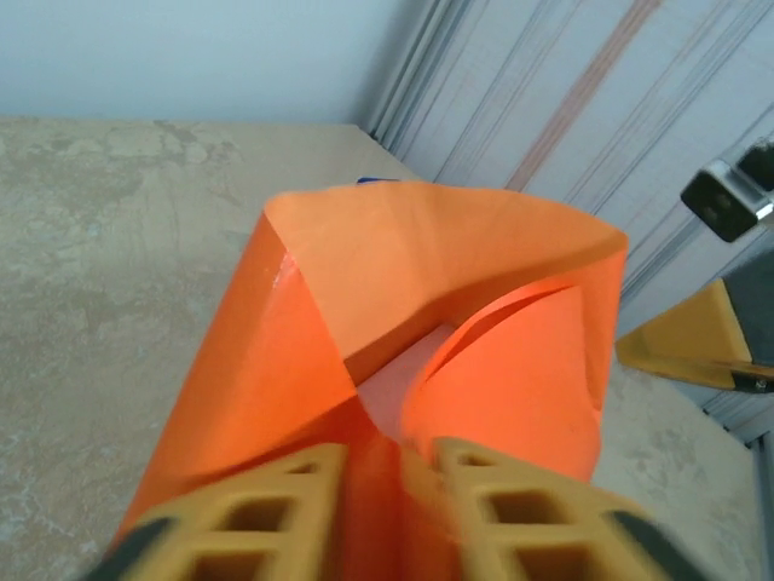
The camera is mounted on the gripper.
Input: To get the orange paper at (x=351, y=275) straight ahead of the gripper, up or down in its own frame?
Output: Up
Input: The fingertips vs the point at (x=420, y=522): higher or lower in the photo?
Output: Higher
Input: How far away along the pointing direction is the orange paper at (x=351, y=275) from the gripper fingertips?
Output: About 3.1 cm
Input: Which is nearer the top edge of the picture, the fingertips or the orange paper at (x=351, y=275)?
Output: The orange paper at (x=351, y=275)
